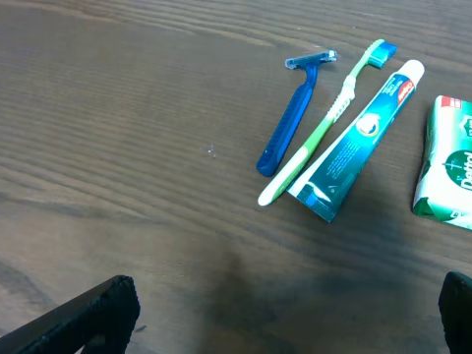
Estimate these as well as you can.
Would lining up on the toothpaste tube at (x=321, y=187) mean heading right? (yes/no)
yes

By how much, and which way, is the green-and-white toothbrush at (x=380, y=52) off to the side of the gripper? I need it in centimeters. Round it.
8cm right

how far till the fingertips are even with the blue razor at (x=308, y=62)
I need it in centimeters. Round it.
21cm

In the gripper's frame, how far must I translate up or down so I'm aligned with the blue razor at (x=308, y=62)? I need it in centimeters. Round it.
4cm up

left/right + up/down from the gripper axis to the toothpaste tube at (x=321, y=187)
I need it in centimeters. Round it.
3cm right, then 2cm down

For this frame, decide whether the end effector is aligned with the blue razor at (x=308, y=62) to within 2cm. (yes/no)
no

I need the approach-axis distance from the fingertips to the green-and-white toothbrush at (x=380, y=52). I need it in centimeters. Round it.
22cm

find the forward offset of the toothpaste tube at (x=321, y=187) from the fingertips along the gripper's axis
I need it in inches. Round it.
4in

